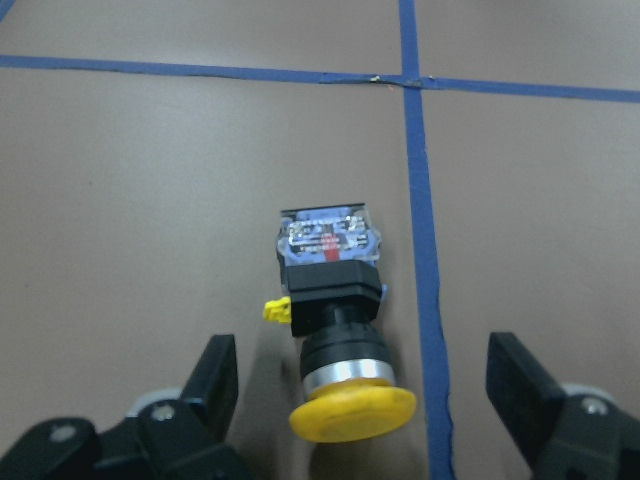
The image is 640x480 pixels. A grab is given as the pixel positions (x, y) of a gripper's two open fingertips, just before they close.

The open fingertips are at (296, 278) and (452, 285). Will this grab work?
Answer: No

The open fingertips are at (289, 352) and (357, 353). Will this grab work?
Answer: No

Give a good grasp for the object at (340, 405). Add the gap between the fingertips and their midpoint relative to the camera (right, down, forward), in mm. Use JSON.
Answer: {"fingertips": [[235, 337], [408, 320]], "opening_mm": 64, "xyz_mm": [-2, 33, 172]}

